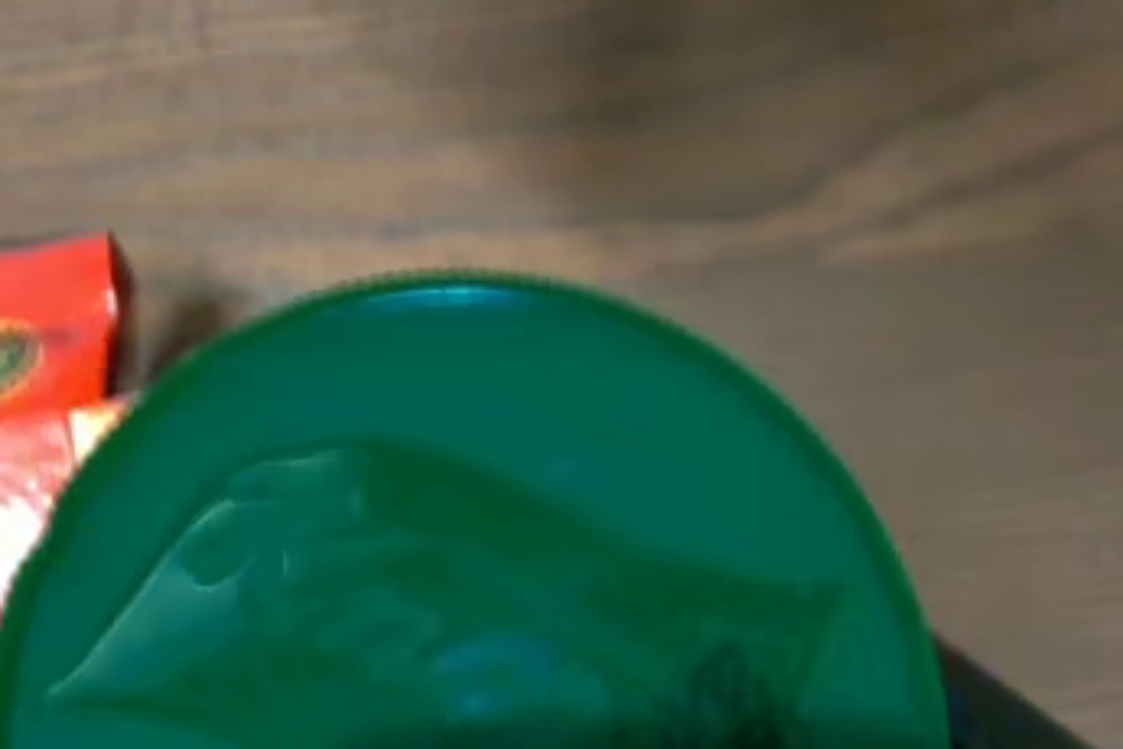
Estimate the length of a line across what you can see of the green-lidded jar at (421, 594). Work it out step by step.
Physical span ≈ 5.8 cm
Edges: (11, 594), (909, 594)
Span in pixels = 909 - 11 = 898 px
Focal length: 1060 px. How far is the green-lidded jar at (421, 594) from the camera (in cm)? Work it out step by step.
Depth = focal length * physical span / span in pixels = 1060 * 5.8 / 898 = 6.8 cm
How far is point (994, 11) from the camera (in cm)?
29.4
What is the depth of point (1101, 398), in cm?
29.4
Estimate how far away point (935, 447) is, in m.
0.297
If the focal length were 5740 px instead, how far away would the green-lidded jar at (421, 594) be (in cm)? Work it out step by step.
Depth = focal length * physical span / span in pixels = 5740 * 5.8 / 898 = 37.1 cm
